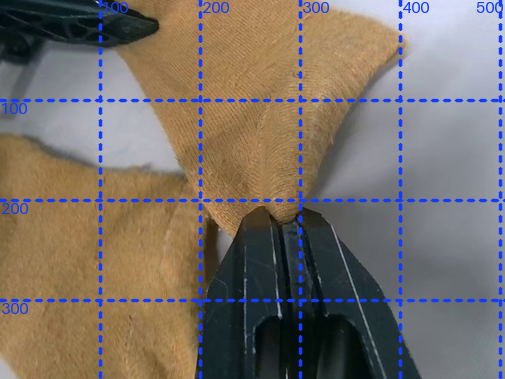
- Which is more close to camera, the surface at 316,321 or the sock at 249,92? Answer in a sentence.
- That would be the surface at 316,321.
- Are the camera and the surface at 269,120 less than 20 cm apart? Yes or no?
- yes
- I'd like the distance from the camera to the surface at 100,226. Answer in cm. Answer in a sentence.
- It's about 11.8 cm away.
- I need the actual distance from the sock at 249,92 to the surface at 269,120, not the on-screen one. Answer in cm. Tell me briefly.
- Straight line: 1.9 cm.
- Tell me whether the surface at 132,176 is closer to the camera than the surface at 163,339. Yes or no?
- no
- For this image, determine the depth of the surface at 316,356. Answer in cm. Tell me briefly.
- 6.2 cm, roughly.
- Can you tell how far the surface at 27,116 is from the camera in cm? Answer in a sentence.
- I'd say 17.5 cm.
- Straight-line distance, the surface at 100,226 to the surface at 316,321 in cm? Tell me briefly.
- About 8.7 cm.
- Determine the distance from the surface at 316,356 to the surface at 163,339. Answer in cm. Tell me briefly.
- About 5.3 cm.
